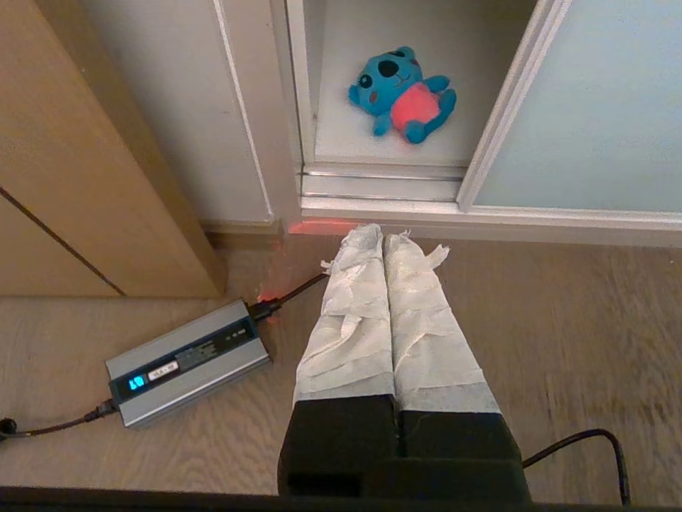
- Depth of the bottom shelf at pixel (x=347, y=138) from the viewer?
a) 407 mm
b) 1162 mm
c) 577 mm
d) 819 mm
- d)
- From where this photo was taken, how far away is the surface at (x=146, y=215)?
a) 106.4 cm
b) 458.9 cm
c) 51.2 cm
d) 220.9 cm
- c)
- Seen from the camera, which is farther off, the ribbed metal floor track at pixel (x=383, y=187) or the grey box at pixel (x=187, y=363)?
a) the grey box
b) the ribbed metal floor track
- b)
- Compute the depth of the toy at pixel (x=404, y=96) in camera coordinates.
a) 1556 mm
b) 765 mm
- b)
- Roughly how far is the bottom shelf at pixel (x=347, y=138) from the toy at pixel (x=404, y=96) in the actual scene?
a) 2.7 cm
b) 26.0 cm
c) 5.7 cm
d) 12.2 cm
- d)
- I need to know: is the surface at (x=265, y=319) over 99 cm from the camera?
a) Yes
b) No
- b)
